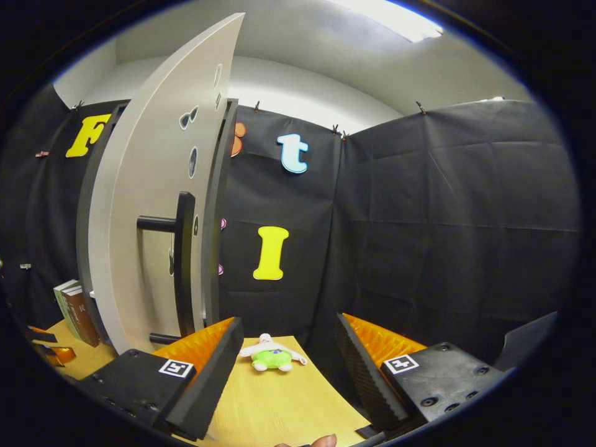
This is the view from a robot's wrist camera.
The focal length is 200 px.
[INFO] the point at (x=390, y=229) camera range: 91.2 cm
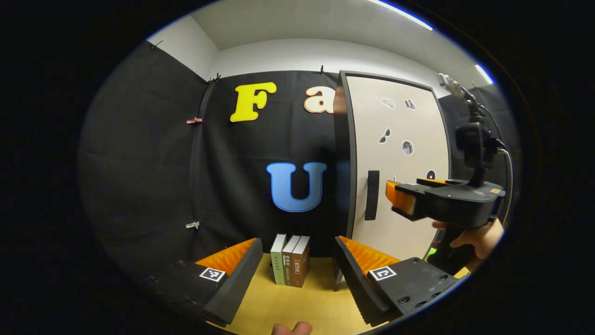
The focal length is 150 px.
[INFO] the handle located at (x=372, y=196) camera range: 33.5 cm
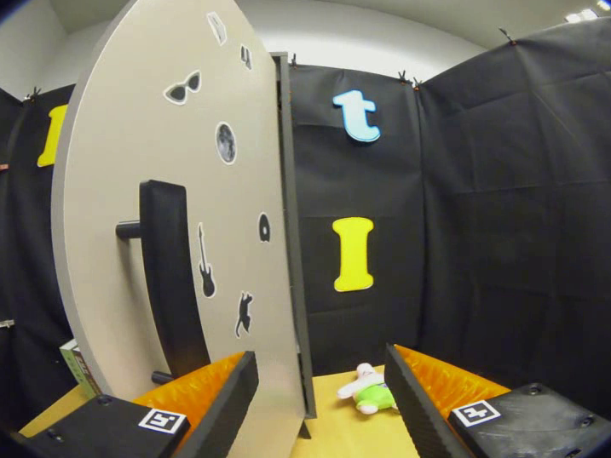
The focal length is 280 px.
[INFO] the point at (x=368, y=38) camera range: 118.2 cm
